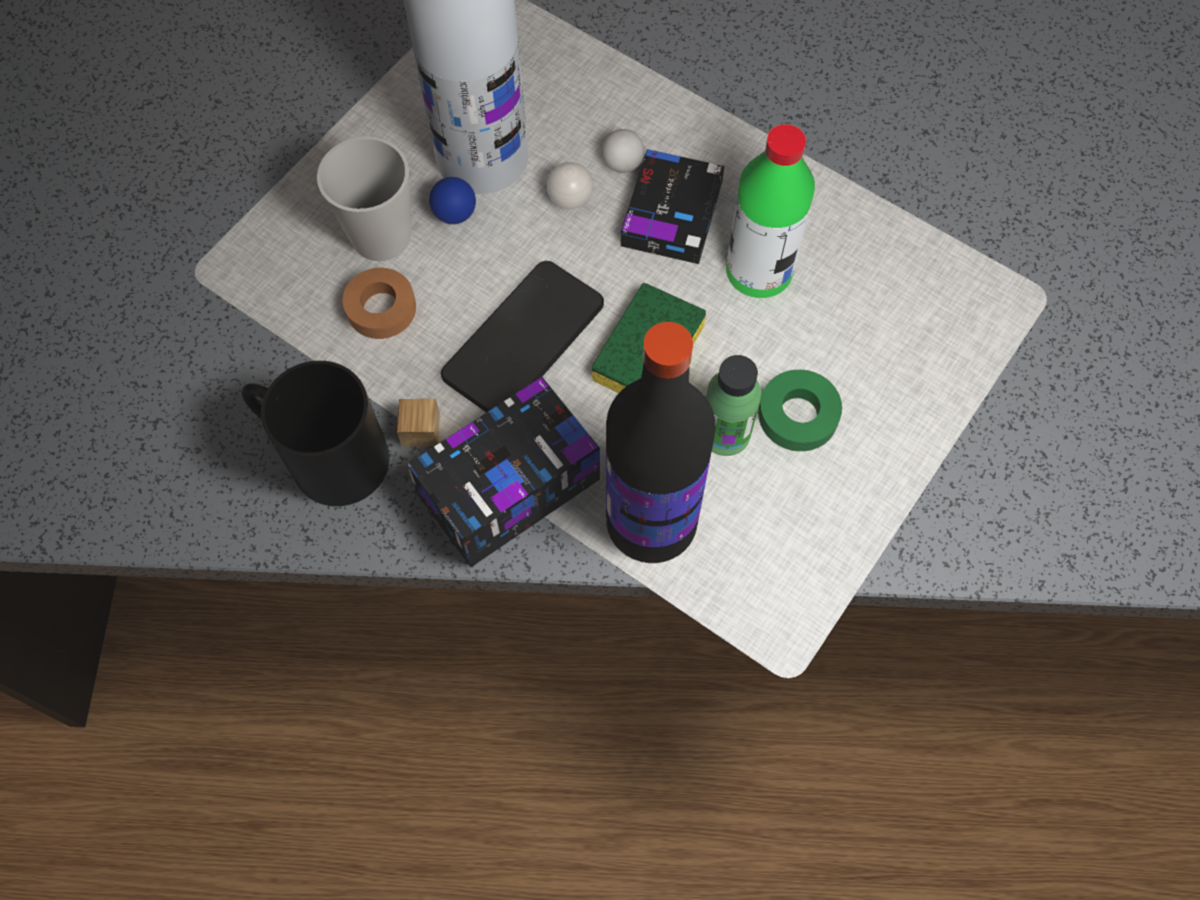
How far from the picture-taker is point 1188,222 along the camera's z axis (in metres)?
1.14

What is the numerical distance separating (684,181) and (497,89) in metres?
0.20

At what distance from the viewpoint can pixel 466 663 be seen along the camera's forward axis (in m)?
1.66

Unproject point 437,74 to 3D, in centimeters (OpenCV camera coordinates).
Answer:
(-13.4, -30.9, 101.8)

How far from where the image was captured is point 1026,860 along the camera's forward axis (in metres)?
1.55

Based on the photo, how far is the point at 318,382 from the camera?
998mm

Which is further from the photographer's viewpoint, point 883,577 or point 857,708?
point 857,708

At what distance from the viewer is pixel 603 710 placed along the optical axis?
1628mm

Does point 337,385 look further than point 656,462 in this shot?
Yes

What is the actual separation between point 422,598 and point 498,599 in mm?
104

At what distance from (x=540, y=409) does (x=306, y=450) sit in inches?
8.32

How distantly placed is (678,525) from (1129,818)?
0.97 m

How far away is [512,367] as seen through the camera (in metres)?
1.07

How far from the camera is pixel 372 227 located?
1.07 metres

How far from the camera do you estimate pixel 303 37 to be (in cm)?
123.8

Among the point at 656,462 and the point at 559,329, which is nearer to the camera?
the point at 656,462

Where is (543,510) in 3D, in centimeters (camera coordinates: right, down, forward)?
(-4.6, 4.9, 101.2)
